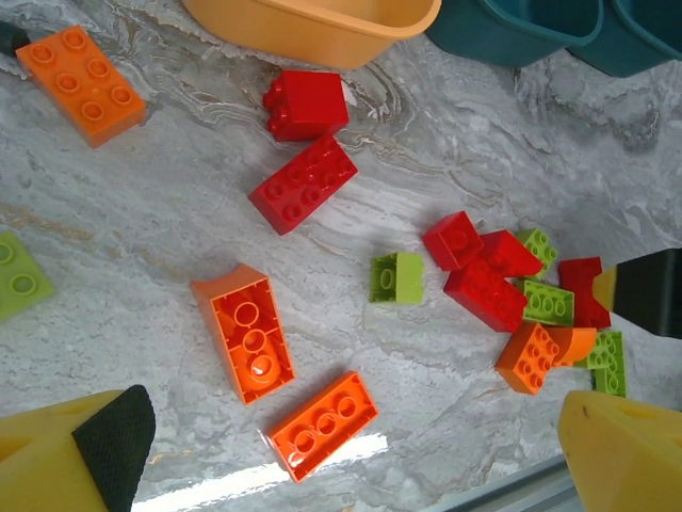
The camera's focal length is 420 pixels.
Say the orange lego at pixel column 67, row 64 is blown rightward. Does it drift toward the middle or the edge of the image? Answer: The middle.
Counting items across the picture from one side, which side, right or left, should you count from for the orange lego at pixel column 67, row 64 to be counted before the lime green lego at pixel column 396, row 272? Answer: Left.
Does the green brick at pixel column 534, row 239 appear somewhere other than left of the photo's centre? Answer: Yes.
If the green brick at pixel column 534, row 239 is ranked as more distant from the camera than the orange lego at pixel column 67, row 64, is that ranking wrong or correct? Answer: Correct.
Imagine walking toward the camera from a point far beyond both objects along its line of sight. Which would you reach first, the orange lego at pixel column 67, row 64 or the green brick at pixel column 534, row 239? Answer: The green brick.
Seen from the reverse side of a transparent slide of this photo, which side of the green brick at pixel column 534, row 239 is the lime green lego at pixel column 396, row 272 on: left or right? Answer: Right.
